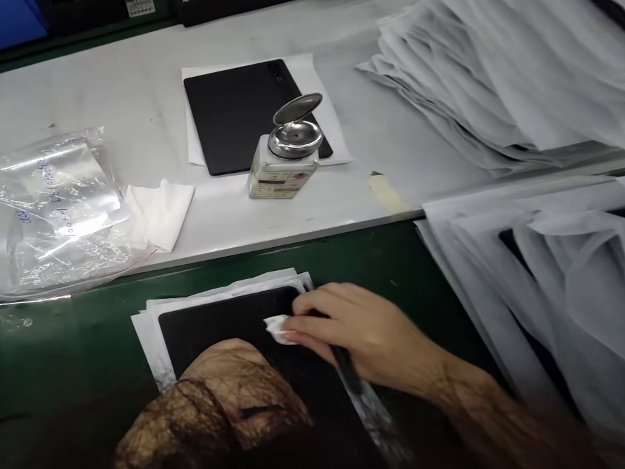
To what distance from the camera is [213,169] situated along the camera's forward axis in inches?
10.01

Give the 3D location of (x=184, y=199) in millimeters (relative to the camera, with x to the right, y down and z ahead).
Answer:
(-141, -57, 228)

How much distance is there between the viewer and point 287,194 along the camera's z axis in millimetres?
263

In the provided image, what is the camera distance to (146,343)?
0.190 meters

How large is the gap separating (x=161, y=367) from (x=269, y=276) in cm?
17.8

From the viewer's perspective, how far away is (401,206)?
319 millimetres

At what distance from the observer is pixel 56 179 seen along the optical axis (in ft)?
0.426

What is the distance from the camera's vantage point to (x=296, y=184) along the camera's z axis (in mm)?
238

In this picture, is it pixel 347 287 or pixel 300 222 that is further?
pixel 300 222

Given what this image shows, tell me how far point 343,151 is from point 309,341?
11.21 inches

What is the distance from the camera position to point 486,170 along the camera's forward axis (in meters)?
0.366

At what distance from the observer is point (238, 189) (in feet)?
0.869

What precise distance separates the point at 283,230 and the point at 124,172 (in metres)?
0.230

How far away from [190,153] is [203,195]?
83 mm

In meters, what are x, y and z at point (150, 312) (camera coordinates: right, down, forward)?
(-0.166, 0.119, 0.195)

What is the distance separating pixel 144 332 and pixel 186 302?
65 millimetres

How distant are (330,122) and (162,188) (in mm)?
245

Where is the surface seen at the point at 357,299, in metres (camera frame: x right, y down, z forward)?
(0.033, 0.072, 0.224)

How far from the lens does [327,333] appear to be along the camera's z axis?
0.665 feet
